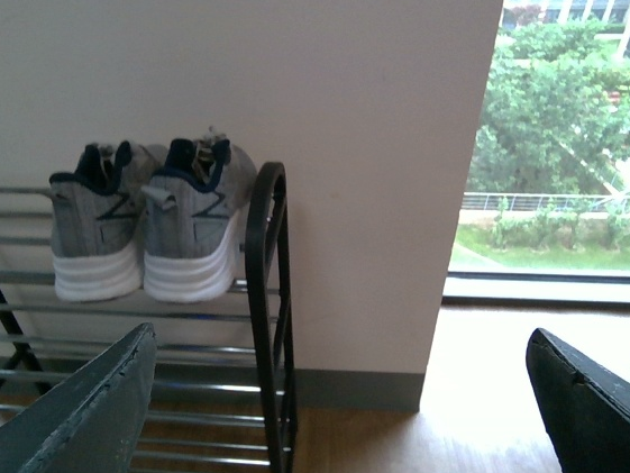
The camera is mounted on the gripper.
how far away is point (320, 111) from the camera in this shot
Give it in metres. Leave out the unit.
0.492
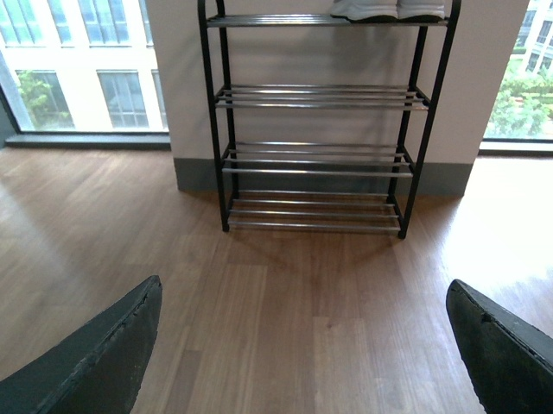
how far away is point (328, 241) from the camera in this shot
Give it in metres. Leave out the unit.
0.971
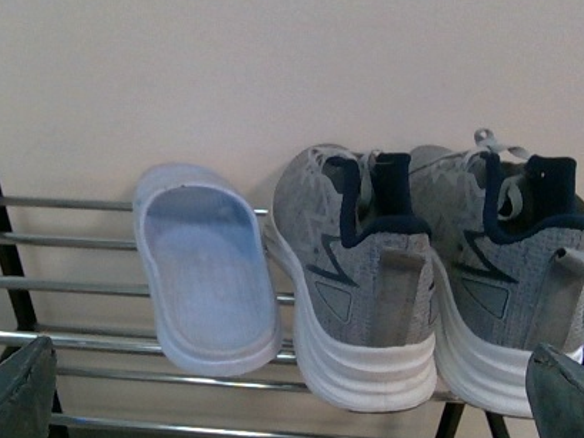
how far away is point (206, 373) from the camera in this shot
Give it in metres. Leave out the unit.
0.344
